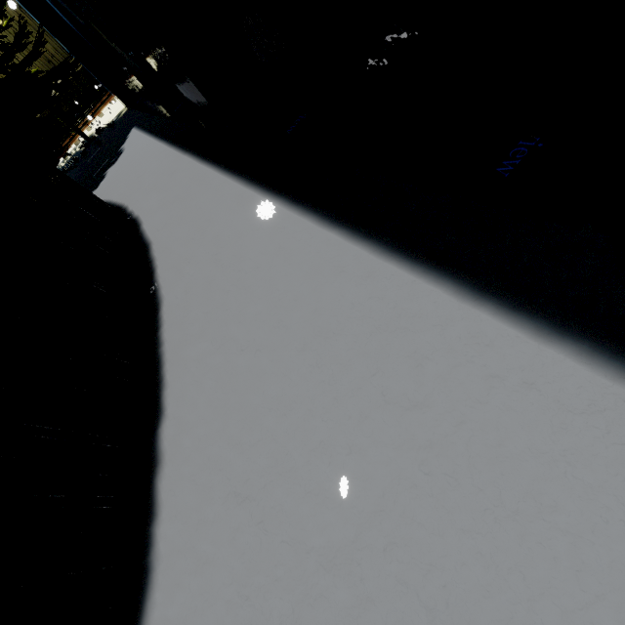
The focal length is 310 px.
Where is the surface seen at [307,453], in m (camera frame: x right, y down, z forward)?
(-0.03, 0.77, 1.71)

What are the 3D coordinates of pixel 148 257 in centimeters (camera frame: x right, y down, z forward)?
(-214, -72, 410)

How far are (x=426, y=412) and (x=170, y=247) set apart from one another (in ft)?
11.8

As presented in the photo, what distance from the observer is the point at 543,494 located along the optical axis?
117cm

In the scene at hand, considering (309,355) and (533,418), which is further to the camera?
(309,355)

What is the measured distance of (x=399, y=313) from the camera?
5.94 feet

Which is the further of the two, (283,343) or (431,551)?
(283,343)

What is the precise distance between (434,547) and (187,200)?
4527 millimetres

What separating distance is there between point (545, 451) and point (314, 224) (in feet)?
6.85

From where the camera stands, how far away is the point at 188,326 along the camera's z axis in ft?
9.41

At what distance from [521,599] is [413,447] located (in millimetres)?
578

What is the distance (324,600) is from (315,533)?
240 mm

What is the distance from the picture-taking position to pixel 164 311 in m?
3.24

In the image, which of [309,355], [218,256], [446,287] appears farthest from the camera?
[218,256]

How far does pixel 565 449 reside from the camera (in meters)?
1.19

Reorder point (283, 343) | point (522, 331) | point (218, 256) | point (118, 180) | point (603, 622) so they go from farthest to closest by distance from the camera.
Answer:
point (118, 180), point (218, 256), point (283, 343), point (522, 331), point (603, 622)

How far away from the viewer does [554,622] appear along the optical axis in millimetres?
1016

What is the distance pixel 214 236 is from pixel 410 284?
93.3 inches

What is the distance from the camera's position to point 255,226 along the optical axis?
3.08m

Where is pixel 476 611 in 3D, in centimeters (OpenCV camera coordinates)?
(58, 106, 111)

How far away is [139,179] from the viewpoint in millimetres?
6125

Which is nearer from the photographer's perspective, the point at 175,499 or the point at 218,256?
the point at 175,499

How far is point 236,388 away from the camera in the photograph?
2201 mm
